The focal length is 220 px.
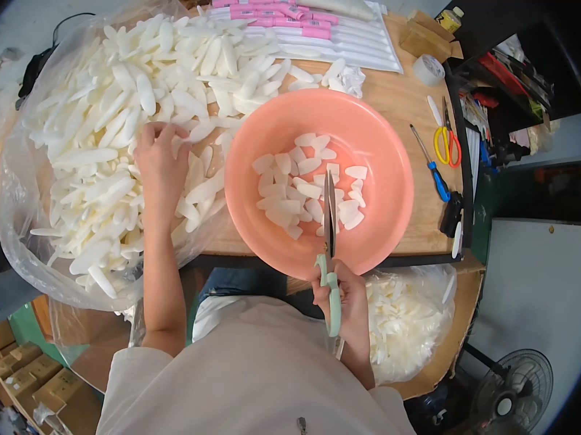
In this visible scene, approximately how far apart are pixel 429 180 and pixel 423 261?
0.19 metres

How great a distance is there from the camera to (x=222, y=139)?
0.38m

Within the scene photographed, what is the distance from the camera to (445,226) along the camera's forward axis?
1.438ft

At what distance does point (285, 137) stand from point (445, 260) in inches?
18.63

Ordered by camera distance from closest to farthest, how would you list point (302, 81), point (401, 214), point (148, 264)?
point (148, 264) < point (401, 214) < point (302, 81)

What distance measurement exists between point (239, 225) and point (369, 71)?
0.46 meters

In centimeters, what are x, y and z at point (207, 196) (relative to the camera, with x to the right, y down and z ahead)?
(-13.9, -3.6, 35.7)

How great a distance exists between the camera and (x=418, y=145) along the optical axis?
0.44m

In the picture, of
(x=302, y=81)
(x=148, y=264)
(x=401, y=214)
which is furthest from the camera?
(x=302, y=81)

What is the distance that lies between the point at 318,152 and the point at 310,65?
260 mm

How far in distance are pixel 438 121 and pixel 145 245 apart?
684mm

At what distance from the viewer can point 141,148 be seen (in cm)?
23.9

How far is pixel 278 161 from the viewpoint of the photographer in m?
0.39

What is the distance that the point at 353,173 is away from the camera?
0.42m

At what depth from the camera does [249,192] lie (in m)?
0.37

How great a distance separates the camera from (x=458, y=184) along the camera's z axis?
461mm

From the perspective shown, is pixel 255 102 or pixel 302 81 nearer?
pixel 255 102

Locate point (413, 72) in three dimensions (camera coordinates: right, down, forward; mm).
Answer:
(339, -389, 441)

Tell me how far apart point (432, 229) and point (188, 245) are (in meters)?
0.52

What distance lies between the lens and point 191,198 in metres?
0.34

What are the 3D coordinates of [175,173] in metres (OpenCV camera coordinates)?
(-0.146, -0.058, 0.257)

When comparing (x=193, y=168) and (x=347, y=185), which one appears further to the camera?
(x=347, y=185)
